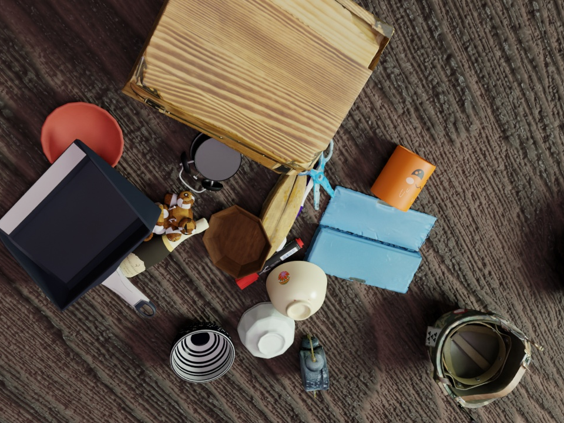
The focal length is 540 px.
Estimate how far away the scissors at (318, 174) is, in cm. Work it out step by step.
Opposite edges: (332, 140), (301, 206)
Physical size across the view: about 12.7 cm
Apparent size = sqrt((332 - 301)^2 + (206 - 140)^2) = 73 px
Distance from the camera = focal length * physical size / apparent size = 540 * 12.7 / 73 = 93.9 cm
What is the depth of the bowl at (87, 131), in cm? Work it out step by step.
Opposite edges: (40, 138), (123, 138)
Physical size across the view: about 13.2 cm
Apparent size = 123 - 40 = 83 px
Distance from the camera = focal length * physical size / apparent size = 540 * 13.2 / 83 = 85.9 cm
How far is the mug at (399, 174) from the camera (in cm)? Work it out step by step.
Opposite edges: (417, 154), (387, 203)
Physical size across the view: about 10.5 cm
Apparent size = sqrt((417 - 387)^2 + (203 - 154)^2) = 57 px
Distance from the camera = focal length * physical size / apparent size = 540 * 10.5 / 57 = 99.5 cm
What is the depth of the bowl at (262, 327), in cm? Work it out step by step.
Opposite edges: (237, 330), (294, 330)
Physical size across the view: about 11.3 cm
Apparent size = 294 - 237 = 57 px
Distance from the camera = focal length * physical size / apparent size = 540 * 11.3 / 57 = 107.1 cm
